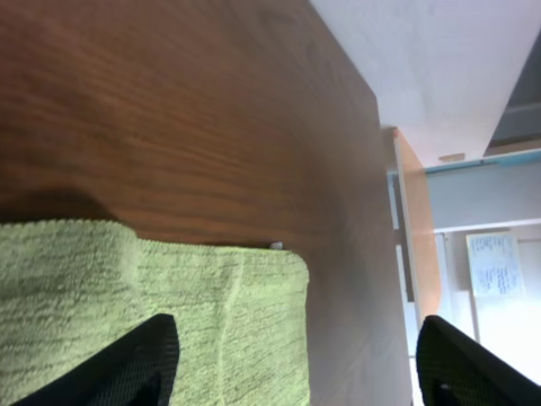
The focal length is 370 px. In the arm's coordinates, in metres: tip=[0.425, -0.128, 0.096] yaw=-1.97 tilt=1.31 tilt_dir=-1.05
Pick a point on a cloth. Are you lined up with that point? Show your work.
Cloth: at (55, 283)
Where the gripper would land, going straight down: (24, 339)
Error right in the image ≈ 0.005 m
Error up in the image ≈ 0.022 m
Image right, in the arm's axes = (cos(yaw), sin(yaw)) = (cos(-1.97), sin(-1.97)) = (-0.389, -0.921)
Image up, in the arm's axes = (-sin(yaw), cos(yaw)) = (0.921, -0.389)
Move = error right * image right + error up * image up = 0.005 * (-0.389, -0.921) + 0.022 * (0.921, -0.389) = (0.018, -0.013) m
New position = tip + move = (0.425, -0.128) + (0.018, -0.013) = (0.443, -0.141) m
Length of the move = sqrt(0.018^2 + (-0.013)^2) = 0.022 m
Lined up (within 0.02 m)? 0.022 >= 0.02, so no
